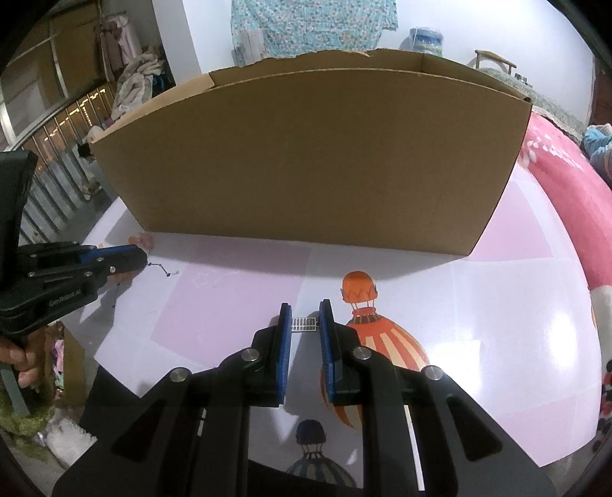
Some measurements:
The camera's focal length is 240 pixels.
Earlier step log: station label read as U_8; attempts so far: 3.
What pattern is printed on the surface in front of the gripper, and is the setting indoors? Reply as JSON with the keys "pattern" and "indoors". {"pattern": "hot air balloons", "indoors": true}
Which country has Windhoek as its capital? Namibia
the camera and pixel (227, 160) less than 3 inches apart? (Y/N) N.
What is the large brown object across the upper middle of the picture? A cardboard box
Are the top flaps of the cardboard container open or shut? The top flaps are open.
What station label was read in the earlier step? U_8
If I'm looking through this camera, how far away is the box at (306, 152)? 4.1 inches.
